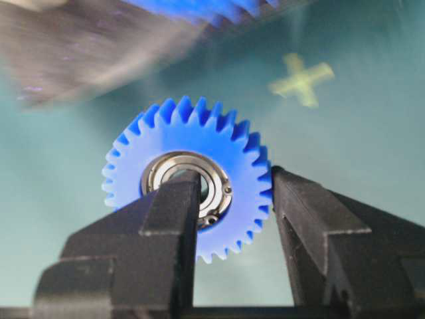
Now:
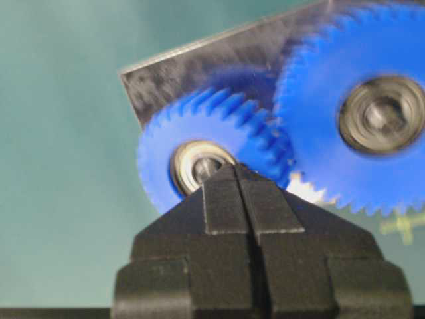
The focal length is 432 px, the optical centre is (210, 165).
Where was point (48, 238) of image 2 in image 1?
out of view
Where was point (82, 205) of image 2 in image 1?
out of view
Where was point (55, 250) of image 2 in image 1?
out of view
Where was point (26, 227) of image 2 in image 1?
out of view
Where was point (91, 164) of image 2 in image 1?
out of view
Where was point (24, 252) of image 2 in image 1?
out of view
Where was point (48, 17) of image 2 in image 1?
out of view
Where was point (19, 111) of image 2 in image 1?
out of view
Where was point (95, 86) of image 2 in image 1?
out of view
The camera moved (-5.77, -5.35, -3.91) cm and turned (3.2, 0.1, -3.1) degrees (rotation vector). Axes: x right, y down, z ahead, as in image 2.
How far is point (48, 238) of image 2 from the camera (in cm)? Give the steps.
Match in image 1: out of view, so can't triangulate
Estimated depth ~ 29.5 cm
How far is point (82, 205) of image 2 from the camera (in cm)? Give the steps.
Match in image 1: out of view, so can't triangulate
Estimated depth ~ 28.0 cm
